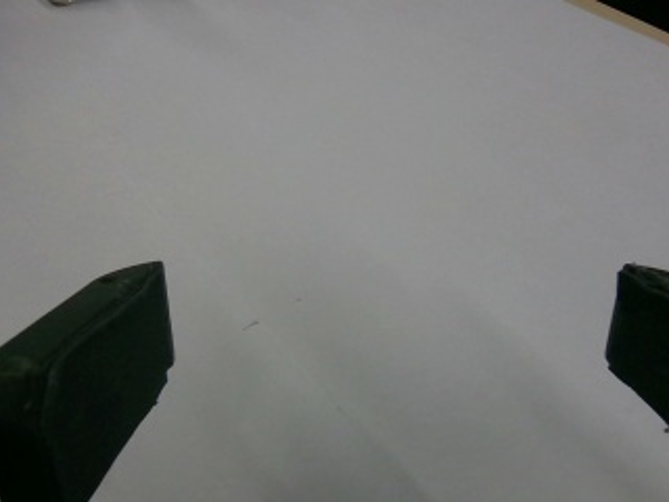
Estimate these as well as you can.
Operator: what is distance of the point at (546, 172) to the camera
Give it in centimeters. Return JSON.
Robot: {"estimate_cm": 22.5}
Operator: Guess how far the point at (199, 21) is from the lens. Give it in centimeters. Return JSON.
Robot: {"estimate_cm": 28.7}
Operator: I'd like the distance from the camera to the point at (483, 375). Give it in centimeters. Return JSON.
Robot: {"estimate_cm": 15.4}
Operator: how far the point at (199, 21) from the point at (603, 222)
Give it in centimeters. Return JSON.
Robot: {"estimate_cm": 26.0}
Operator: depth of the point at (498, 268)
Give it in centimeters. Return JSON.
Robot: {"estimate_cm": 18.3}
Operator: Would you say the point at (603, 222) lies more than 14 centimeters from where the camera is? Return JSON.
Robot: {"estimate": true}
